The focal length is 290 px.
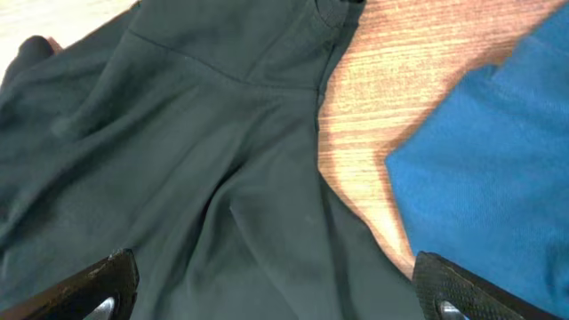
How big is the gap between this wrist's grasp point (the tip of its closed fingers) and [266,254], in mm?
144

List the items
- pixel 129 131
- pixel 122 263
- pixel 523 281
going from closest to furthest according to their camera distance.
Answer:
1. pixel 122 263
2. pixel 523 281
3. pixel 129 131

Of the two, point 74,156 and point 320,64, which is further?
point 74,156

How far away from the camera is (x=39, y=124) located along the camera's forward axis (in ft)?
0.844

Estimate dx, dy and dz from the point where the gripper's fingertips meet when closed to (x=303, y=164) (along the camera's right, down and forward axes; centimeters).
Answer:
(1.7, -3.0, 12.7)

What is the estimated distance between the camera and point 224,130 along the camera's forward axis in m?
0.232

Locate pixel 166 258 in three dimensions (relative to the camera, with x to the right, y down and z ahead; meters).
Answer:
(-0.100, 0.086, 0.249)

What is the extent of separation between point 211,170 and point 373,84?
142 millimetres

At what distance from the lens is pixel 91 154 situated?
25.5 centimetres

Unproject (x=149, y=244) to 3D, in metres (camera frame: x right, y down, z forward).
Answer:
(-0.115, 0.075, 0.251)

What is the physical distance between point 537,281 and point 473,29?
176 millimetres

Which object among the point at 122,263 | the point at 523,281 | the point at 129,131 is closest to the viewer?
the point at 122,263

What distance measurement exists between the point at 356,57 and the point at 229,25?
10.2cm

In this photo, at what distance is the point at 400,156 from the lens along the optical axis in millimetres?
198

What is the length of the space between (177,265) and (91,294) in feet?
0.624

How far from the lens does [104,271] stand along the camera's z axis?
76 mm

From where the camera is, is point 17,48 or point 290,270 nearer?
point 290,270

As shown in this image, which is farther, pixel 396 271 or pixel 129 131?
pixel 129 131

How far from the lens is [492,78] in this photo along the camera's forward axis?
0.182m

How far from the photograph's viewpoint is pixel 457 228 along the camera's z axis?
0.199 metres

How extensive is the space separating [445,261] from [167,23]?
25.1cm

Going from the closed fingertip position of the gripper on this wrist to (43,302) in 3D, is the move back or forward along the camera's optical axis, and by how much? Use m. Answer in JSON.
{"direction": "back", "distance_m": 0.035}

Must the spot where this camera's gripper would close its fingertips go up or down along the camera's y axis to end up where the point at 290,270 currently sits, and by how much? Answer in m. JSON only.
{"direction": "down", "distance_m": 0.054}

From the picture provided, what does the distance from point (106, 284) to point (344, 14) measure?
0.699ft

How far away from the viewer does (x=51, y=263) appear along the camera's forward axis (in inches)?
10.65

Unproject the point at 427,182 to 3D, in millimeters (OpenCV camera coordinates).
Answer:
(100, 16, 198)

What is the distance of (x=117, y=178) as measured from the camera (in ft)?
0.830
